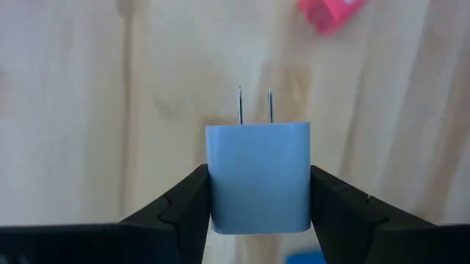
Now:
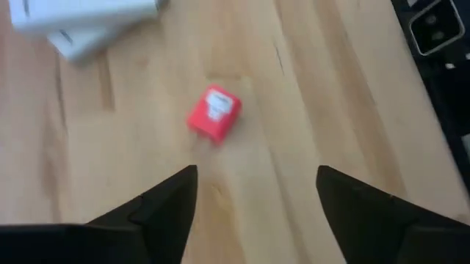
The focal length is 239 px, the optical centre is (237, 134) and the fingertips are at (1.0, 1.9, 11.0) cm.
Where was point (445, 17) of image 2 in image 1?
out of view
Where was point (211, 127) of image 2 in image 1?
[339, 9]
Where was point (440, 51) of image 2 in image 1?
out of view
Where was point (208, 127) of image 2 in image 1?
[336, 8]
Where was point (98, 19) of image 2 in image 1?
out of view
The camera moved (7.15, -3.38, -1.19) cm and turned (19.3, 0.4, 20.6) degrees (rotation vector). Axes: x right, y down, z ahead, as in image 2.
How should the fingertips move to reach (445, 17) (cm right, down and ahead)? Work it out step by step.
In image 1: out of view, so can't triangulate
Estimated depth ≈ 23.0 cm
Right of the camera ≈ 20.3 cm
Down from the camera ≈ -11.4 cm
From the fingertips = (right, down, depth) - fingertips = (20.3, -11.4, 23.0) - (1.0, 1.9, 11.0) = (19.3, -13.3, 12.0) cm
Would closing now pinch that exact spot? no
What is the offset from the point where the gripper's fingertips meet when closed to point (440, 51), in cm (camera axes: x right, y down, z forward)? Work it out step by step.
In image 1: out of view, so can't triangulate
Estimated depth ≈ 23.9 cm
Right of the camera ≈ 20.7 cm
Down from the camera ≈ -8.4 cm
From the fingertips = (right, down, depth) - fingertips = (20.7, -8.4, 23.9) - (1.0, 1.9, 11.0) = (19.7, -10.3, 12.9) cm
Would closing now pinch that exact spot? no
